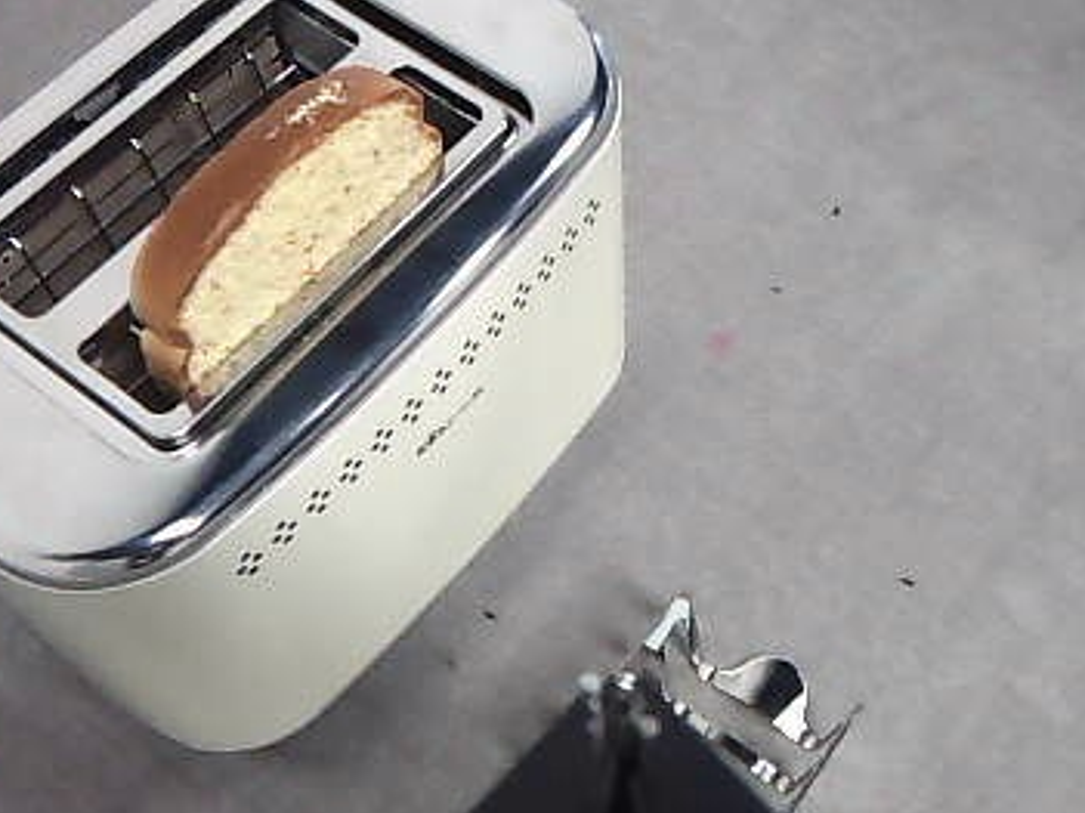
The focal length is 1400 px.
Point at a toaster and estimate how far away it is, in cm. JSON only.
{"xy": [221, 551], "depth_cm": 39.4}
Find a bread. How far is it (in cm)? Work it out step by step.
Location: (326, 171)
Edges: (142, 344), (410, 87)
Size in the image = sqrt((410 - 142)^2 + (344 - 87)^2) = 371 px
True size: about 11.7 cm
Distance from the camera = focal length * true size / size in the image = 1400 * 11.7 / 371 = 44.2 cm
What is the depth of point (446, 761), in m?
0.528
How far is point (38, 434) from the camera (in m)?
0.392
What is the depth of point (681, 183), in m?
0.663
